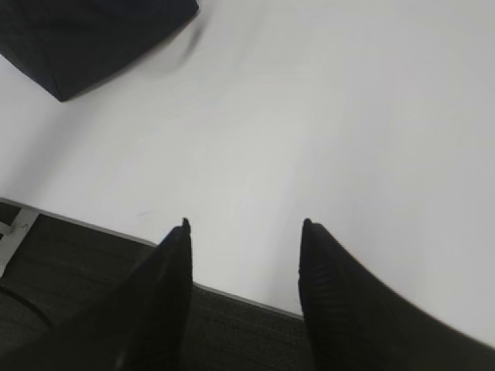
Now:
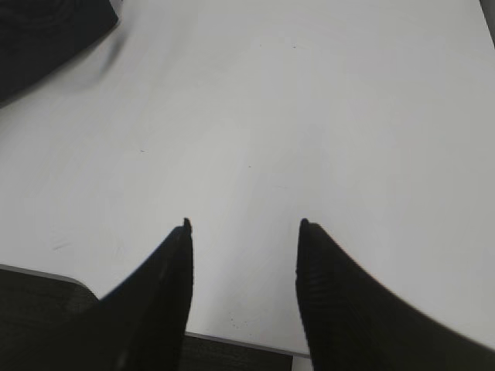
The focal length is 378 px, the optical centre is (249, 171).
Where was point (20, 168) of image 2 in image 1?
[111, 143]
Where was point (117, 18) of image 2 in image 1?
[198, 7]
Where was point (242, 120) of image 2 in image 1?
[310, 109]
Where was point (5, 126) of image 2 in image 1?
[99, 105]
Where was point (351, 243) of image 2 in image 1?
[413, 237]
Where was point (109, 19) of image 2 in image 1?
[191, 8]
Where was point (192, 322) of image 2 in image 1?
[254, 294]
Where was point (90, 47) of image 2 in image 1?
[172, 34]
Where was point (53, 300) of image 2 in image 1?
[123, 263]
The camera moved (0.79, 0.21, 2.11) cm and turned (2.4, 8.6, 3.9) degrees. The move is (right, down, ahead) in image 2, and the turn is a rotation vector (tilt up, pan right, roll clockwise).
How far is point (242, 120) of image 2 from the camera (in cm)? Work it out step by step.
In image 1: (310, 109)
Lens distortion: small
Corrected for the turn = (310, 109) rotated by (-2.4, -8.6, -3.9) degrees = (249, 124)
Parallax in x = 249 - 242 = 7 px, too small to triangulate
Depth ≈ 43.7 cm
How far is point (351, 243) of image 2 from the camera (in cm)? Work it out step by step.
In image 1: (413, 237)
Lens distortion: small
Corrected for the turn = (413, 237) rotated by (-2.4, -8.6, -3.9) degrees = (355, 241)
Parallax in x = 355 - 351 = 4 px, too small to triangulate
Depth ≈ 36.3 cm
